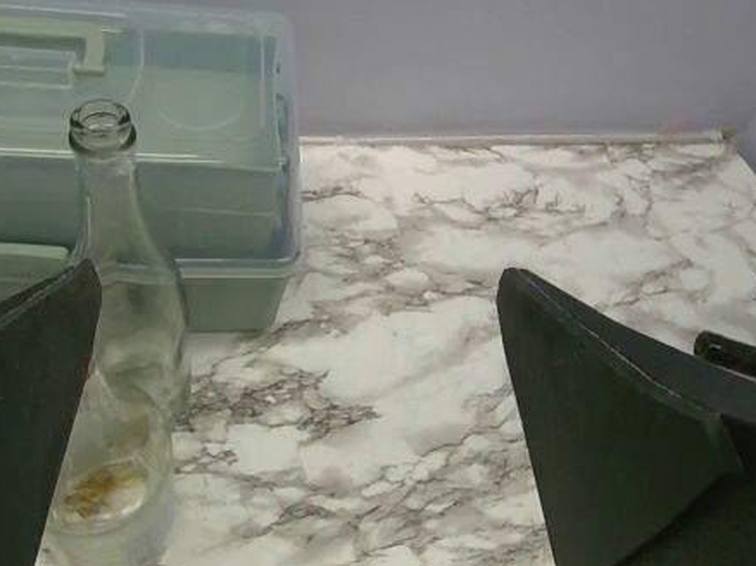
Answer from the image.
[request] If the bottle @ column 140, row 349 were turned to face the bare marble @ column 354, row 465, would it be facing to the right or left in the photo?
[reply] Right.
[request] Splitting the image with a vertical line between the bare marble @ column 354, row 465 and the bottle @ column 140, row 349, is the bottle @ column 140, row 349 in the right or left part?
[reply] Left.
